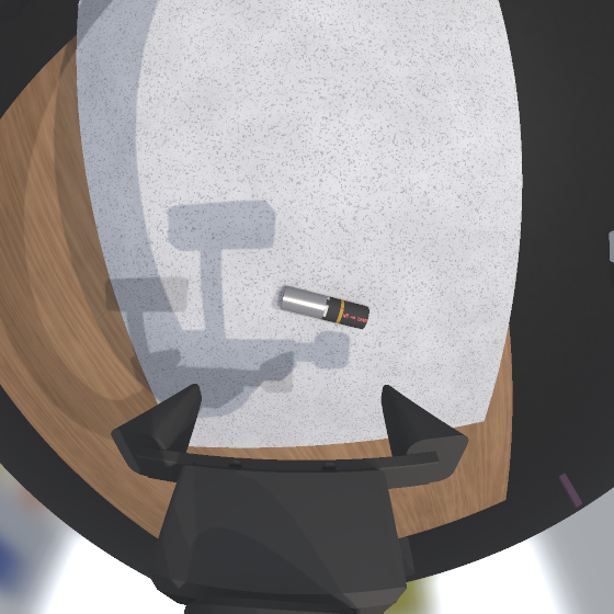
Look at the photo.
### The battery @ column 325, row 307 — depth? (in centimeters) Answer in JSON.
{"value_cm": 22.6}

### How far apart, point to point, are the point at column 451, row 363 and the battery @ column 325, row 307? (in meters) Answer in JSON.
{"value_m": 0.138}

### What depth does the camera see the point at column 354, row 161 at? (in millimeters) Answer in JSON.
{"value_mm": 200}

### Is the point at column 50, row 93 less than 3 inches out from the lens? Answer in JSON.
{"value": false}

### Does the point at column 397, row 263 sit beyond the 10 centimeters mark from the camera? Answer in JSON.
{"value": true}

